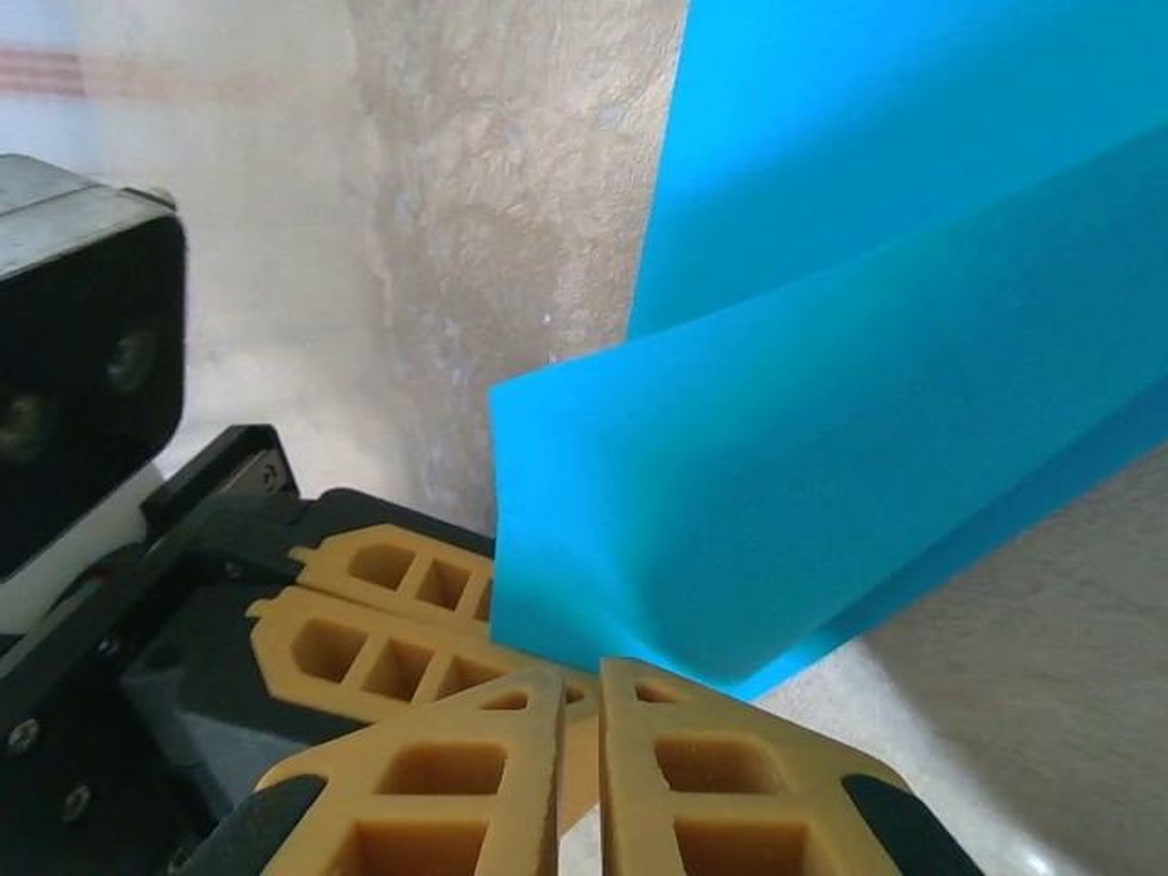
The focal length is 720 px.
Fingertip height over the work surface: 2.7 cm
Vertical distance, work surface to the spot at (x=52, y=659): 8.2 cm
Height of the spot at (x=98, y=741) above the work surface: 7.9 cm
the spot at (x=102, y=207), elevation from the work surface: 6.4 cm
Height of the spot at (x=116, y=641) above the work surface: 7.4 cm
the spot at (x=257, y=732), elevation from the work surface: 6.2 cm
